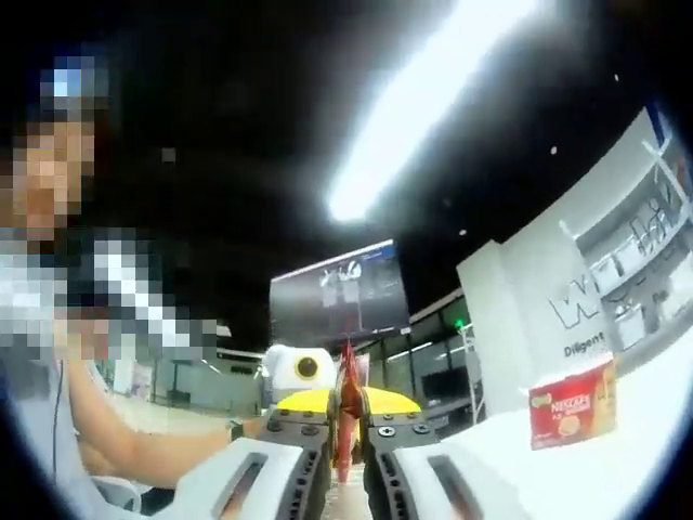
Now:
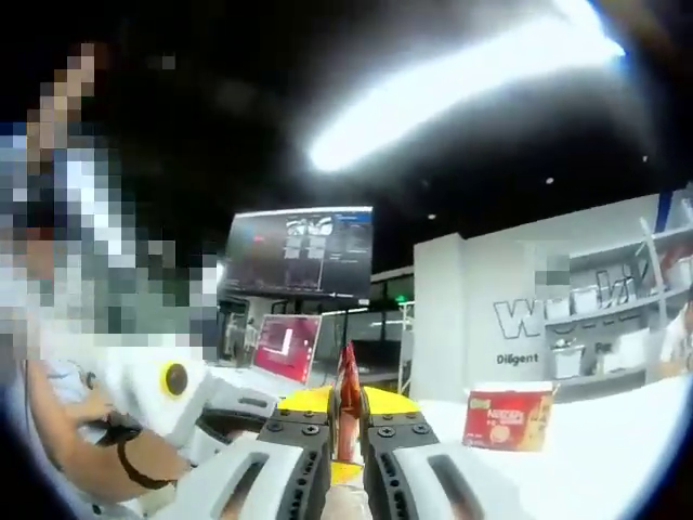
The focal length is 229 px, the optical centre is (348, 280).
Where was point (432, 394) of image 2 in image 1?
[506, 408]
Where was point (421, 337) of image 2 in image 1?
[485, 354]
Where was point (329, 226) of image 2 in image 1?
[358, 269]
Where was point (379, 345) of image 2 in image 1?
[447, 374]
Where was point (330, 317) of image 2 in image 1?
[396, 360]
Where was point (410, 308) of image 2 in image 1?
[469, 329]
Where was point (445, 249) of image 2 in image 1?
[486, 260]
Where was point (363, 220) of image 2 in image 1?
[387, 254]
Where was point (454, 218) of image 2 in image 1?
[484, 226]
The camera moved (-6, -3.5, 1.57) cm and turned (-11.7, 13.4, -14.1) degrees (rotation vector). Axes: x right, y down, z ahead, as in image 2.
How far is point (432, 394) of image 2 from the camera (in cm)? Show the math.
Match in image 1: (506, 408)
Lens distortion: too large to triangulate
Estimated depth ≈ 237.1 cm
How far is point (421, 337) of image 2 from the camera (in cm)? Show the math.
Match in image 1: (485, 354)
Lens distortion: too large to triangulate
Estimated depth ≈ 271.1 cm
